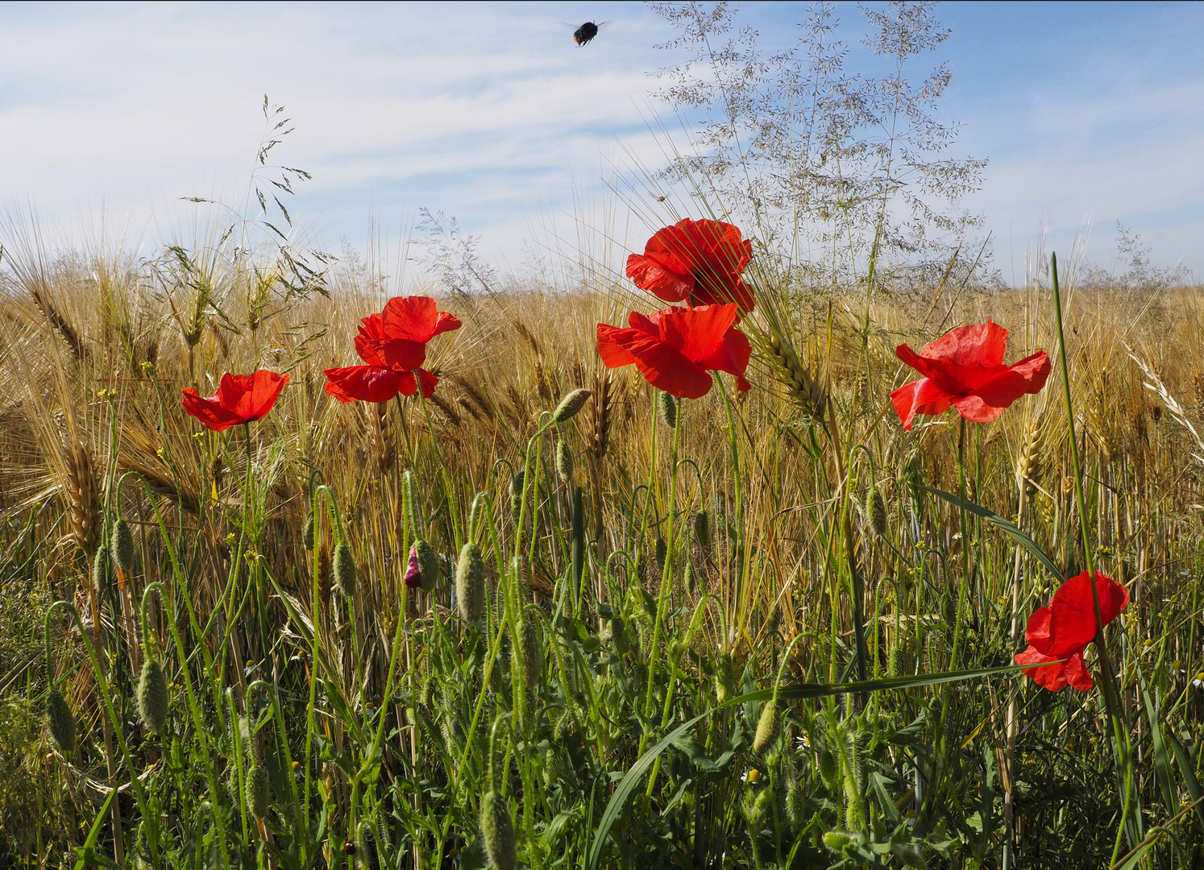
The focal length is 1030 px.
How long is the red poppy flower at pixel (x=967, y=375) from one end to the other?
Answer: It's 6.9 cm long.
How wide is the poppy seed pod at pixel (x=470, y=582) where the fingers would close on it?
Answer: I'd estimate 1.0 cm.
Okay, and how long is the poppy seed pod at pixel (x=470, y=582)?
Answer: 2.6 cm or so.
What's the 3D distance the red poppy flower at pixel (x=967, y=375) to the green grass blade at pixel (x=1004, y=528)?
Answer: Around 7.4 cm.
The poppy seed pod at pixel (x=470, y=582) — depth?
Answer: It's about 34.1 cm away.
